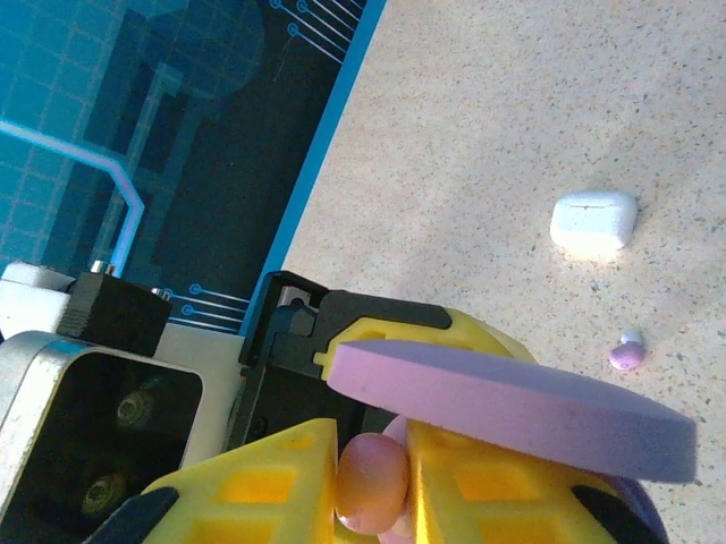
Which half of the frame is the better place to drop a tool that must not touch the closed white case at x=592, y=223, left or right?

Left

To push the closed white case at x=592, y=223 off the farther of the photo's left and right edges, which side of it do I poke, left or right?

Right

